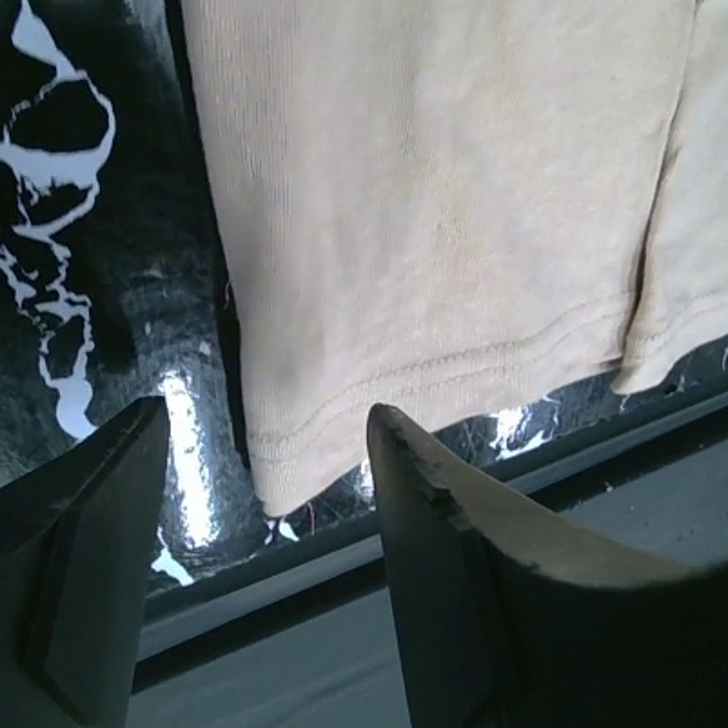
> Q: how far are the fingertips from the tan cloth located at (442, 73)? Use cm. Number only.
7.9
